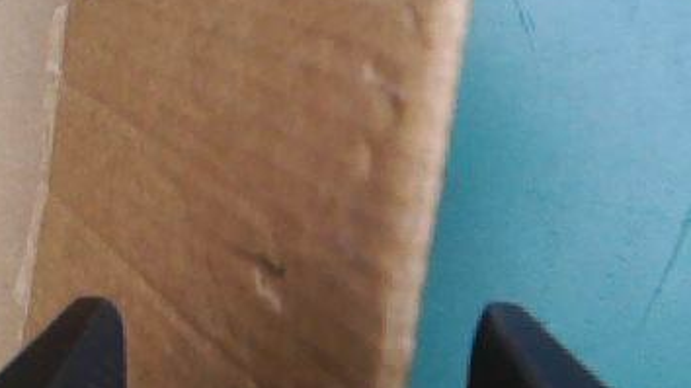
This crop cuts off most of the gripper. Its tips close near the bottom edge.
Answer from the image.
shift to point the fingers at the cover at (268, 84)	left: 3mm; up: 35mm
fingertip approach distance the cover at (268, 84)	9mm
